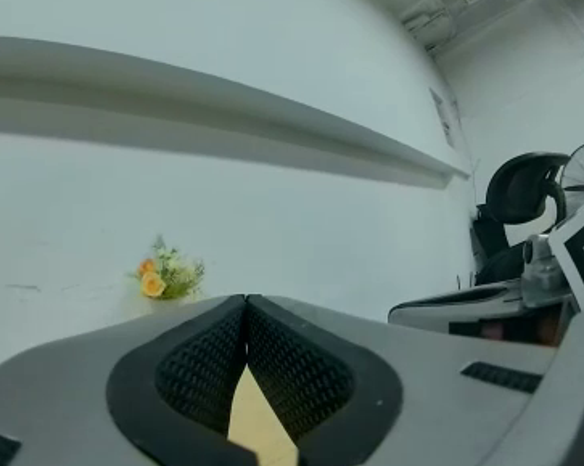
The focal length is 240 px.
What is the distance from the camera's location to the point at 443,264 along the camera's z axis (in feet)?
6.261

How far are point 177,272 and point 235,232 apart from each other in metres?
0.277

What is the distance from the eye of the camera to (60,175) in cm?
39.8

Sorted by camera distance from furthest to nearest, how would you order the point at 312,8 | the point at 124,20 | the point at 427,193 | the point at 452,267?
the point at 452,267, the point at 427,193, the point at 312,8, the point at 124,20

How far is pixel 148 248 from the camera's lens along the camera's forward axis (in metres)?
0.548

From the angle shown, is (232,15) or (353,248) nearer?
(232,15)

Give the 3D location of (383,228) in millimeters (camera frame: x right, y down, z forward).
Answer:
(484, -12, 1294)

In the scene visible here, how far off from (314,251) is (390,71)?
1.283 meters

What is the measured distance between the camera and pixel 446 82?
2592 mm

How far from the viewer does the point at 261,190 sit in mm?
786

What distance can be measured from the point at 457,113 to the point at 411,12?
1331mm

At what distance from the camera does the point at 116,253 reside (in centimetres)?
49.6

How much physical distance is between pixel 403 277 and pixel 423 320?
1.359m

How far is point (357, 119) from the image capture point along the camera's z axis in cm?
93.0

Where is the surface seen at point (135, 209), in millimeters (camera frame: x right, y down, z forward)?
(-387, -45, 526)

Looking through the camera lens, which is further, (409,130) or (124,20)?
(409,130)

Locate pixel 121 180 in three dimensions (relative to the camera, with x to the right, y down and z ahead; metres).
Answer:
(-0.422, -0.117, 0.499)

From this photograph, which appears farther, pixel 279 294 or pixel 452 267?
pixel 452 267

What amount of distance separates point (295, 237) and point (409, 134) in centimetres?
99.5

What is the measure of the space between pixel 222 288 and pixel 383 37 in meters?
1.980

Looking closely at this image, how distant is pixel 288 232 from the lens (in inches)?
33.67

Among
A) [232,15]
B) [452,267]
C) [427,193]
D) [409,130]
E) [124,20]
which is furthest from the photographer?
[452,267]

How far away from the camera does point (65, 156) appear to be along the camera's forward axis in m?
0.402
